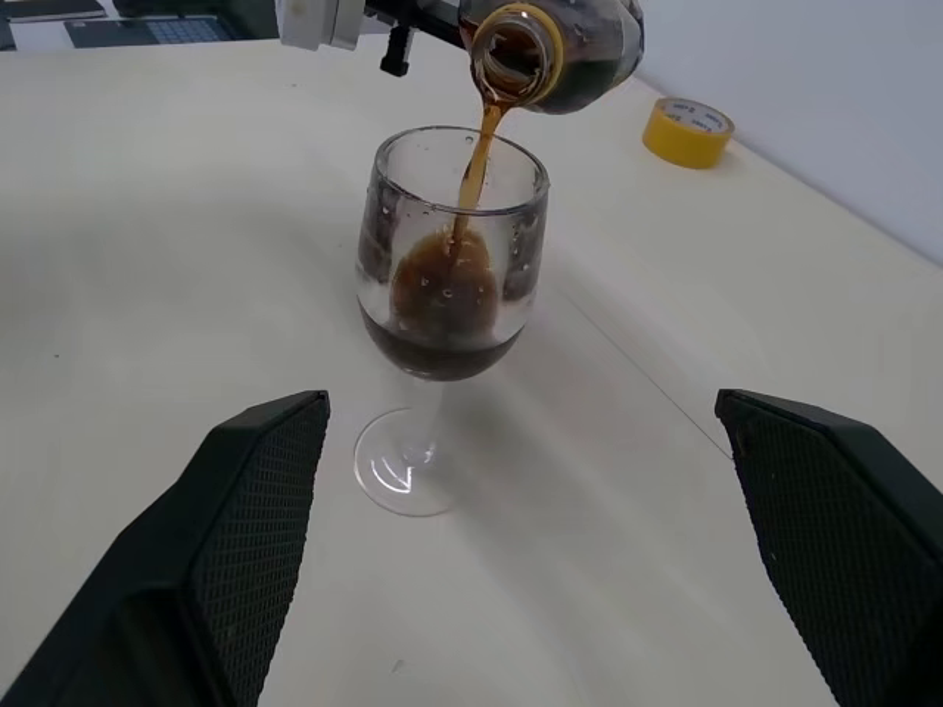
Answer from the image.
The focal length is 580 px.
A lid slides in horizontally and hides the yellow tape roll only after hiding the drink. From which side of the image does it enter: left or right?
Left
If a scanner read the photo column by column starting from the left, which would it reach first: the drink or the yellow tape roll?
The drink
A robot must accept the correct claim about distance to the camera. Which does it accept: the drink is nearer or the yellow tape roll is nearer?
The drink is nearer
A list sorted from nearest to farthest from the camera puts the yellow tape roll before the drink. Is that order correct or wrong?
Wrong
